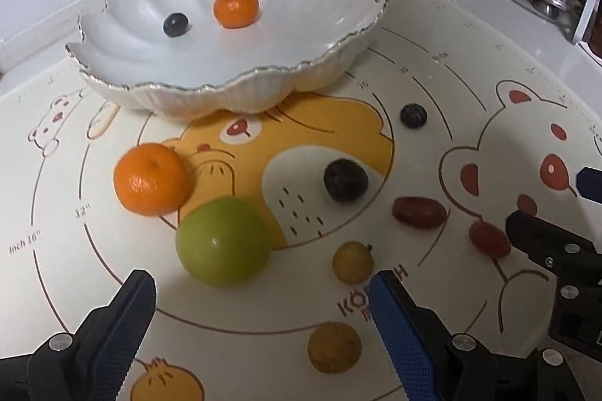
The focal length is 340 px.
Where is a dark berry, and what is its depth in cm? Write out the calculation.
Position in the image: (346, 180)
Edges: (335, 160), (355, 199)
Apparent span = √((355 - 335)² + (199 - 160)²) = 44 px
Physical span ≈ 2.6 cm
Distance = focal length × physical span / apparent span = 340 × 2.6 / 44 = 20.1 cm
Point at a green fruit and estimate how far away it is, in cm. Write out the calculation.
Position in the image: (224, 242)
Edges: (184, 267), (263, 220)
Apparent span = √((263 - 184)² + (267 - 220)²) = 92 px
Physical span ≈ 4.5 cm
Distance = focal length × physical span / apparent span = 340 × 4.5 / 92 = 16.6 cm
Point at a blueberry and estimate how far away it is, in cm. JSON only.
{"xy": [414, 115], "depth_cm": 22.5}
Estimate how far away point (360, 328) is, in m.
0.161
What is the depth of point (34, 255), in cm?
20.5
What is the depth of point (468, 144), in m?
0.222
